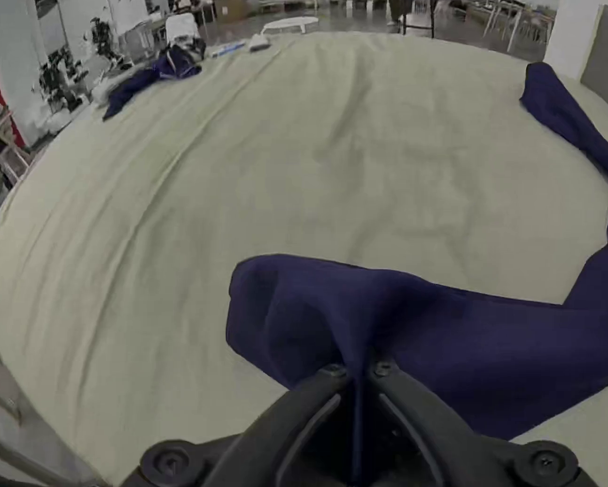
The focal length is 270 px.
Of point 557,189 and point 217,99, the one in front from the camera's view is point 557,189.
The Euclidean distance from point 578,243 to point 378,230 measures 0.218 meters.
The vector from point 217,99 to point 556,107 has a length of 0.611 meters.
